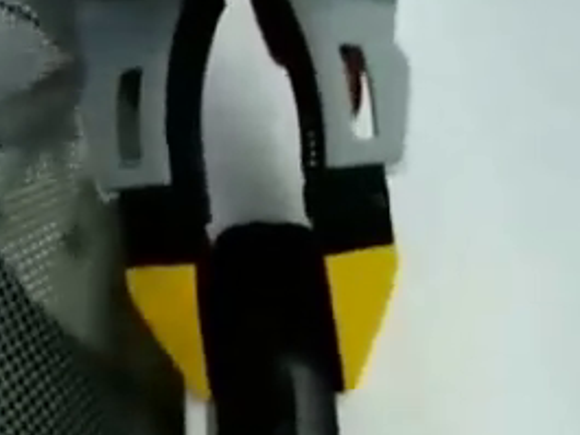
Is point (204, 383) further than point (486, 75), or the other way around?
point (486, 75)

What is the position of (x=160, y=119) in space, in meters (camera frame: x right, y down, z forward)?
(-0.033, -0.026, 0.115)

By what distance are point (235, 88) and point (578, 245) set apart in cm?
17.9

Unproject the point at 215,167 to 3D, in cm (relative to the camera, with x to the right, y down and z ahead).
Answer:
(-3.2, -2.3, 20.2)

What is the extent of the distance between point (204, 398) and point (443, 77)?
0.198m

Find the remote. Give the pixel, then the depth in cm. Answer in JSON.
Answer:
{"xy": [281, 416], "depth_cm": 12.2}

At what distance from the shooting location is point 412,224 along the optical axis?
181mm

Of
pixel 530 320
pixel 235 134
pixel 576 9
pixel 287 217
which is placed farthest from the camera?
pixel 576 9

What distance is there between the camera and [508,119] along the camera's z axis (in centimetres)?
21.6

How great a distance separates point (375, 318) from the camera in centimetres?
11.7

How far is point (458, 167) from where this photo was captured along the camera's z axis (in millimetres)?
198

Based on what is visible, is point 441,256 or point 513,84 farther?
point 513,84

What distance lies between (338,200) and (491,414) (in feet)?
0.303

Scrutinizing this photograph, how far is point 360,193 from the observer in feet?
0.371

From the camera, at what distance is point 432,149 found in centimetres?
20.3

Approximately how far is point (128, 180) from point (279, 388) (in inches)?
2.81

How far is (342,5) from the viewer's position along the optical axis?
115mm

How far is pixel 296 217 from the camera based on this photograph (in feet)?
0.605
